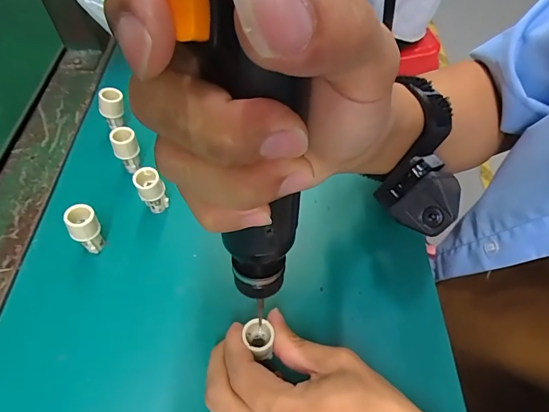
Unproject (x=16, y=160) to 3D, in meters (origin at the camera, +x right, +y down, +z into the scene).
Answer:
(-0.226, -0.040, 0.336)

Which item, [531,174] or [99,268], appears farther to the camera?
[99,268]

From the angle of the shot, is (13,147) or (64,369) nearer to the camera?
(64,369)

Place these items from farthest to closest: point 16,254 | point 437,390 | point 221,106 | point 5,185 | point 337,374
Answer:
point 5,185 > point 16,254 > point 437,390 > point 337,374 > point 221,106

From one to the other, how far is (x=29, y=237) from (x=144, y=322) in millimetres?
117

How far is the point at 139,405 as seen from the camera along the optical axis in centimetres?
23.5

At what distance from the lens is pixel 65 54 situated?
1.377ft

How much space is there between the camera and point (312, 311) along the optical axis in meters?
0.274

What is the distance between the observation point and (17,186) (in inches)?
12.58

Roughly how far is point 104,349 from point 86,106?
0.792ft

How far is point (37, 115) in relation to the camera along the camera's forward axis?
1.215 ft

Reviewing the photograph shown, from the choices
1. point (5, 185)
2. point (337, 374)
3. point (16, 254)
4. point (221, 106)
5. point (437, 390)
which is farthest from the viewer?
point (5, 185)

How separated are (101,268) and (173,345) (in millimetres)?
83

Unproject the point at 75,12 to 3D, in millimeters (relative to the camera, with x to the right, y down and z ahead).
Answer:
(-199, -194, 384)

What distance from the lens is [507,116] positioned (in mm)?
273

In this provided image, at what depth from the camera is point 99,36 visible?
0.410 metres

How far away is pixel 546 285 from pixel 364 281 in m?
0.129

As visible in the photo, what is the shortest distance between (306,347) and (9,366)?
7.42 inches

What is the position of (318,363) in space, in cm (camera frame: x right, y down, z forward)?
(2.4, 8.6, 20.9)

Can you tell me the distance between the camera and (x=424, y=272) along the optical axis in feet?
0.933

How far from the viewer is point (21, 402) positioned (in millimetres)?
233

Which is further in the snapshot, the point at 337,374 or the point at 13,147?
the point at 13,147

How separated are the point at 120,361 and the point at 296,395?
0.430 feet
